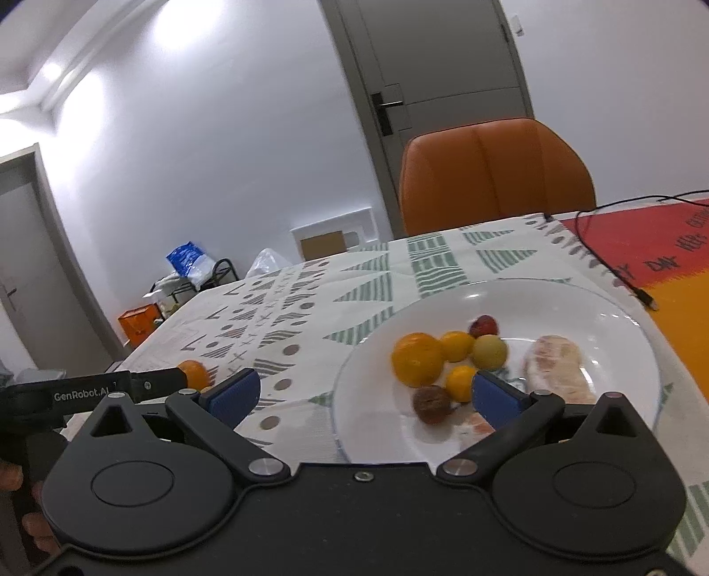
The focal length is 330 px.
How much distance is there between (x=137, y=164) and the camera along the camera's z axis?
1.650 m

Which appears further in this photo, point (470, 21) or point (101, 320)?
point (101, 320)

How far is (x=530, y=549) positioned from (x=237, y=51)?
1.986 metres

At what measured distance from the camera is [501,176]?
2.279 feet

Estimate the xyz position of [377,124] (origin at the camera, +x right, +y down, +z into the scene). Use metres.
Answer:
(0.066, -0.823, 1.476)

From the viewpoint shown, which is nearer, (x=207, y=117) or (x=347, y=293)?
(x=347, y=293)

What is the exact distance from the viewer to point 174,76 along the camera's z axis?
4.555 ft

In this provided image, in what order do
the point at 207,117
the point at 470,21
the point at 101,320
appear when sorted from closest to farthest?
the point at 470,21 < the point at 207,117 < the point at 101,320

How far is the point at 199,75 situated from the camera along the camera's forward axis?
4.563 feet

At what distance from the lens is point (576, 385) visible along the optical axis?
6.41 inches

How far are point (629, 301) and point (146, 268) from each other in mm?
2532

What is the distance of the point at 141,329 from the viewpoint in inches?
81.58

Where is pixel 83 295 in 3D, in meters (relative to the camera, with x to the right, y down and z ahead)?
(-2.219, 0.025, 1.913)

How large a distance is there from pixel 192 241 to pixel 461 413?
81.49 inches

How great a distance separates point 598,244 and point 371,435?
0.364 meters

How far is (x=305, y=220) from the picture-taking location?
1.750 meters

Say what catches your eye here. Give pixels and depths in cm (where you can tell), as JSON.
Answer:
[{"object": "red fruit", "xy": [484, 326], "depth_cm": 23.4}, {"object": "plate", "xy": [554, 297], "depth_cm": 22.4}, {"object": "black cable", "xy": [643, 297]}, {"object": "yellow-green fruit", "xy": [490, 352], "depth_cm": 20.9}, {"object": "brown fruit", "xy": [432, 403], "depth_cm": 18.9}]

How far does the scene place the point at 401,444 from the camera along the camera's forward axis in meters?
0.183
